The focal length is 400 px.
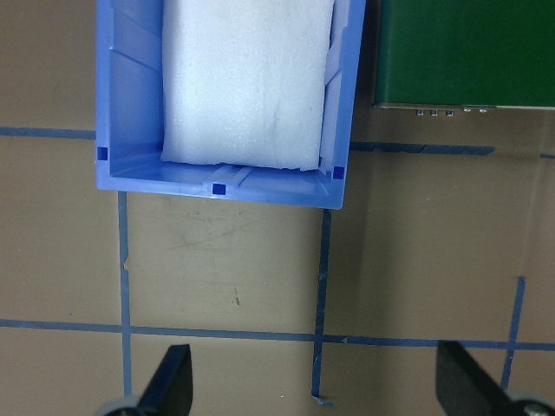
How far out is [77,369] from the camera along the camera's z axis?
0.507 metres

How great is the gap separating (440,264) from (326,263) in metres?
0.136

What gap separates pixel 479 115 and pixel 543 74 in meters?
0.084

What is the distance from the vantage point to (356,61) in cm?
30.8

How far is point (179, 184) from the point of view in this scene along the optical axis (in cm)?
32.4

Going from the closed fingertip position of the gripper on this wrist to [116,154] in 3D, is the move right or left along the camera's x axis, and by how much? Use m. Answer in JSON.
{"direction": "left", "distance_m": 0.147}

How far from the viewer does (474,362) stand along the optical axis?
127 mm

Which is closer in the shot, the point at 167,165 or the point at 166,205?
the point at 167,165

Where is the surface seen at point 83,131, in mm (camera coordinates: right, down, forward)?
(-220, -88, 451)

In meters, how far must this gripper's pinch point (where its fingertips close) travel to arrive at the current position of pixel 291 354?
0.361

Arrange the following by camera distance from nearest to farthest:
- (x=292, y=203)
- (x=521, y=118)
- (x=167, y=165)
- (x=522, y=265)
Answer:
(x=292, y=203), (x=167, y=165), (x=521, y=118), (x=522, y=265)

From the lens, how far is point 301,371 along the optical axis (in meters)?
0.505

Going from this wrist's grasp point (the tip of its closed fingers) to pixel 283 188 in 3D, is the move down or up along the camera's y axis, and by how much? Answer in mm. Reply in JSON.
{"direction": "up", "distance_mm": 75}

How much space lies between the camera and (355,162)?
17.90 inches

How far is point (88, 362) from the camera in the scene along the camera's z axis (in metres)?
0.505

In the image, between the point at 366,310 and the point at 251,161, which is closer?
the point at 251,161

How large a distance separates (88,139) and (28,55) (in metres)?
0.109

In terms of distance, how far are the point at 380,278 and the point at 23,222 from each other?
42.6cm

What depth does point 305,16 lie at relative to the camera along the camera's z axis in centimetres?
39.5

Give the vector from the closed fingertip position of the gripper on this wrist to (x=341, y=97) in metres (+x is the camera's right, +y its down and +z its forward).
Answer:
(0.036, -0.146, 0.156)

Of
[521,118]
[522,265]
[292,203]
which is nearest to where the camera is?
[292,203]

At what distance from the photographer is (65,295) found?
1.602ft

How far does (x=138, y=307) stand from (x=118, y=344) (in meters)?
0.057

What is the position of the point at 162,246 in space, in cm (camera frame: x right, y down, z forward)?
(-13.9, 4.4, 47.5)

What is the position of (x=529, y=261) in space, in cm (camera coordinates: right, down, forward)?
(29.6, 6.1, 47.6)

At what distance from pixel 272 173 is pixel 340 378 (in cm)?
27.9

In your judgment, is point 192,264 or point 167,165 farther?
point 192,264
